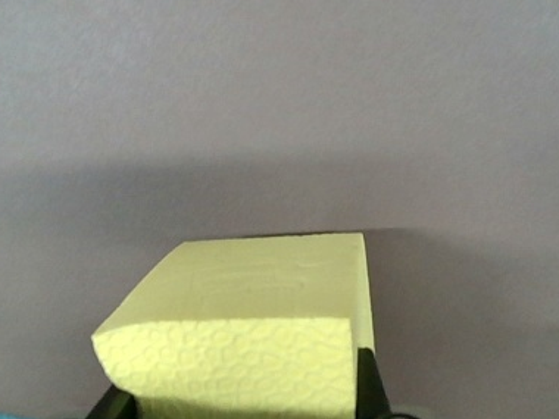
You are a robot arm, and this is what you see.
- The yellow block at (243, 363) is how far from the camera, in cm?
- 12.2 centimetres
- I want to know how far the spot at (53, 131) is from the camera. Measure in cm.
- 21.8 centimetres
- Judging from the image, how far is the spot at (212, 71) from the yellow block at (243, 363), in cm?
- 11.3 centimetres
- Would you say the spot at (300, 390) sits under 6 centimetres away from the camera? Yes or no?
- no
